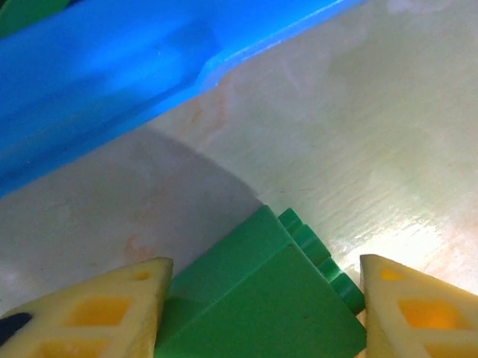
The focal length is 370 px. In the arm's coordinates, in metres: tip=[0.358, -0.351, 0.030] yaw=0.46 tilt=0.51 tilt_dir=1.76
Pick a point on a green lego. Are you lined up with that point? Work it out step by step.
Green lego: pixel (257, 302)
Where the gripper would land: (260, 254)
Gap right in the picture: about -0.004 m
Gap up in the picture: about -0.003 m
Picture right, in the arm's axes = (cos(yaw), sin(yaw)) = (cos(0.46), sin(0.46)) = (0.896, 0.444)
Picture up, in the arm's axes = (-sin(yaw), cos(yaw)) = (-0.444, 0.896)
Move = gap right * picture right + gap up * picture up = -0.004 * (0.896, 0.444) + (-0.003) * (-0.444, 0.896) = (-0.002, -0.004) m
New position = tip + move = (0.358, -0.351) + (-0.002, -0.004) = (0.356, -0.355) m
Length of the move = sqrt((-0.002)^2 + (-0.004)^2) = 0.004 m
Lined up (within 0.02 m)? 0.004 < 0.02, so yes
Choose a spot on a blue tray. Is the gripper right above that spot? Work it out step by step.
Blue tray: pixel (146, 75)
Where the gripper would land: (260, 254)
Gap right in the picture: about -0.022 m
Gap up in the picture: about 0.040 m
Picture right, in the arm's axes = (cos(yaw), sin(yaw)) = (cos(0.46), sin(0.46)) = (0.896, 0.444)
Picture up, in the arm's axes = (-sin(yaw), cos(yaw)) = (-0.444, 0.896)
Move = gap right * picture right + gap up * picture up = -0.022 * (0.896, 0.444) + 0.040 * (-0.444, 0.896) = (-0.037, 0.026) m
New position = tip + move = (0.358, -0.351) + (-0.037, 0.026) = (0.321, -0.325) m
Length of the move = sqrt((-0.037)^2 + 0.026^2) = 0.045 m
Lined up (within 0.02 m)? 0.045 >= 0.02, so no
